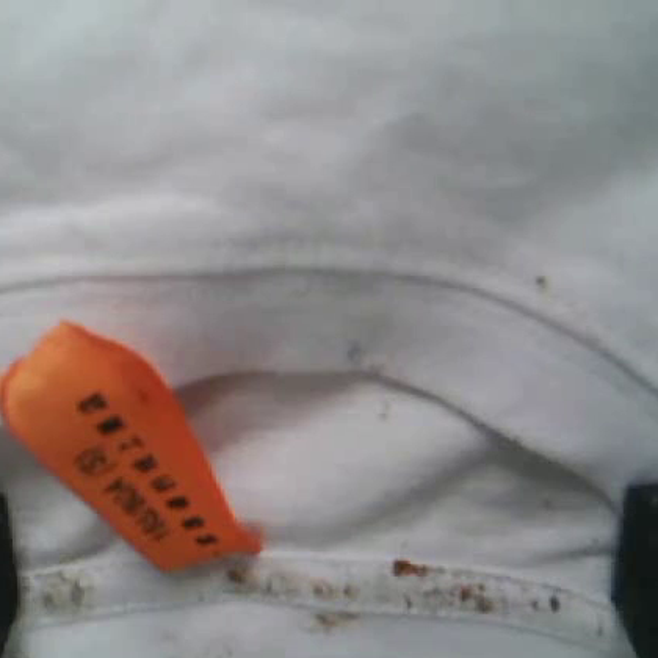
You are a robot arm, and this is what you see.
How far are the fingers' ends from the collar at (328, 314) in cm? No need to be exact. Format: JSON
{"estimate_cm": 4}

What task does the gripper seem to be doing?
Handling a piece of clothing

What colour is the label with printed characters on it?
Bright orange

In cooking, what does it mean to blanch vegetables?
It means to boil them briefly and then cool them quickly, usually in iced water.

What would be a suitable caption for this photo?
A close-up of stained white fabric with a printed orange label sticking out.

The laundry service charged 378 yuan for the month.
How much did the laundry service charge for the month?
The laundry service charged 378 yuan.

